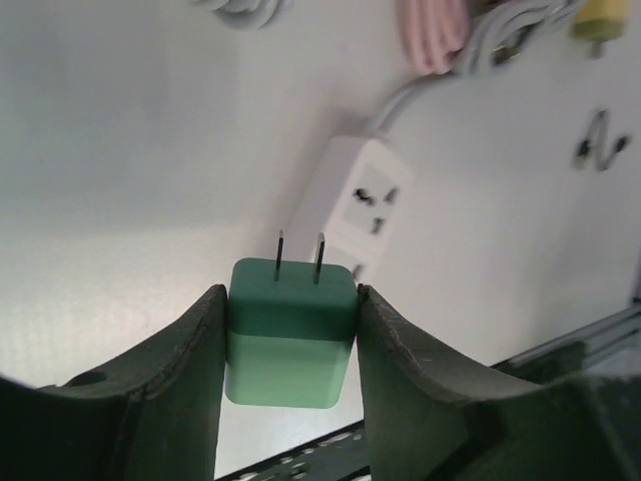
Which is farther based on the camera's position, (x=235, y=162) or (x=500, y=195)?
(x=500, y=195)

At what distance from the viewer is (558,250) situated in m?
0.469

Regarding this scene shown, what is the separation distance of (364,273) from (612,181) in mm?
415

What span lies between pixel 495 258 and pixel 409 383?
1.141 feet

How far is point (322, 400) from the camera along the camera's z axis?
14.5 centimetres

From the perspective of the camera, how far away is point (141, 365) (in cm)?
7.9

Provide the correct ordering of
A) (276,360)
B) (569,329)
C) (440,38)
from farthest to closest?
(569,329) → (440,38) → (276,360)

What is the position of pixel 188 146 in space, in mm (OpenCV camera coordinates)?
(-63, -45, 203)

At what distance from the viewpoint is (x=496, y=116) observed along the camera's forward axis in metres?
0.348

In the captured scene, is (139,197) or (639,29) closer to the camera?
(139,197)

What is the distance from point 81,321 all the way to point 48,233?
43 millimetres

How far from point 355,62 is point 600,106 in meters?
0.332

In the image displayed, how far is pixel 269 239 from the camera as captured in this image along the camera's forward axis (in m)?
0.243

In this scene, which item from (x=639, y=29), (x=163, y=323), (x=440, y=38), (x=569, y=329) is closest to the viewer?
(x=163, y=323)

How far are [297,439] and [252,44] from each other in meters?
0.248

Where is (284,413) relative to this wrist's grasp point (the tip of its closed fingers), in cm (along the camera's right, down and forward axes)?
(-1.4, 9.5, 13.1)

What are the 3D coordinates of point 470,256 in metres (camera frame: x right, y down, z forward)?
(0.126, 0.013, 0.369)

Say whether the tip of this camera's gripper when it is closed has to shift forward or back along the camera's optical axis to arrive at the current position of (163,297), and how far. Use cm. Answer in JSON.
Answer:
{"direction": "forward", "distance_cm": 6.3}

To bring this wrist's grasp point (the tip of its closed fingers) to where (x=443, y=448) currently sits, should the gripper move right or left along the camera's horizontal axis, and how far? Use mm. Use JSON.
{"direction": "right", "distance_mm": 27}

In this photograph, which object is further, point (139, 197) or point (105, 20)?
point (139, 197)

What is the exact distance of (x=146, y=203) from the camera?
0.647 ft

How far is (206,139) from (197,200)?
3.0 cm

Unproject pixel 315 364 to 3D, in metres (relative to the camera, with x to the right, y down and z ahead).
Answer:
(-0.002, 0.039, 0.137)

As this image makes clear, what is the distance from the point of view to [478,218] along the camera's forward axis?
36.5cm

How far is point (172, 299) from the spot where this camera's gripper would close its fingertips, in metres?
0.094

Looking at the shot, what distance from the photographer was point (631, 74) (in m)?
0.476

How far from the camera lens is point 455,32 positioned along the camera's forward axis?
0.857 ft
